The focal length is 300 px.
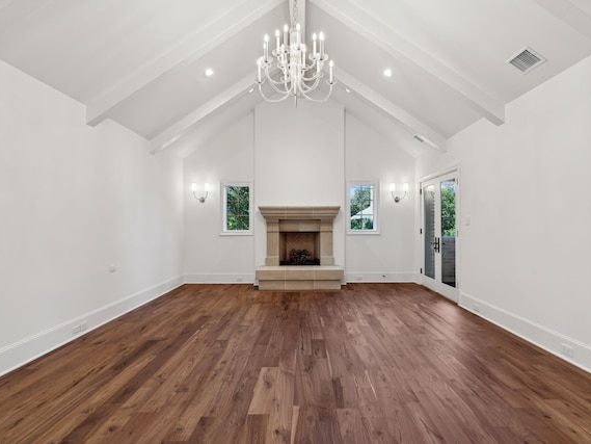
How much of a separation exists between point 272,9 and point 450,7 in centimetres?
232

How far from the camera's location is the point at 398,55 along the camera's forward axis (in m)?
3.86

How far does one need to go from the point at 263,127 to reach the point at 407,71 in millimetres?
3326

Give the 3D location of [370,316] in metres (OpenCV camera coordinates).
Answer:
(1.05, 1.32, 4.17)

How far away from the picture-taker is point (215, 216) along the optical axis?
22.2 feet

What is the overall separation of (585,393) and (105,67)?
5.31 m

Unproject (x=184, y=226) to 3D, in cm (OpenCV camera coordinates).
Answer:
(-245, 9, 674)

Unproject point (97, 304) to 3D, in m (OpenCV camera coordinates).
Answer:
(-2.50, 1.04, 3.89)

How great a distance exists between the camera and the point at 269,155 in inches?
259

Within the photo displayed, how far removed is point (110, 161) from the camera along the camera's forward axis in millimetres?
4226

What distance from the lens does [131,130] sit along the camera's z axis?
4.73 metres

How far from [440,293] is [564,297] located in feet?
8.85

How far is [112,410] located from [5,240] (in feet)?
5.92

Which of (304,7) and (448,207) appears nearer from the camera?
(304,7)

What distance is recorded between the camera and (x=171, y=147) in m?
5.96

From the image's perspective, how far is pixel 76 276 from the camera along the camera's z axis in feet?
11.6

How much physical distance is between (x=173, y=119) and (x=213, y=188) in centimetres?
193

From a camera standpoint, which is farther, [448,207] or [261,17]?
[448,207]

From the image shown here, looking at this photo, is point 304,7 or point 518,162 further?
point 304,7

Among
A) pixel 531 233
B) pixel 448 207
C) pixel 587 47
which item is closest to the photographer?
pixel 587 47

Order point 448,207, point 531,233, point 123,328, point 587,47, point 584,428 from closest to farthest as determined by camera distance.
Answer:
point 584,428 → point 587,47 → point 531,233 → point 123,328 → point 448,207

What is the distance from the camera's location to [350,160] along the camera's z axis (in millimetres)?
6730

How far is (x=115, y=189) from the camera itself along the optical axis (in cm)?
433
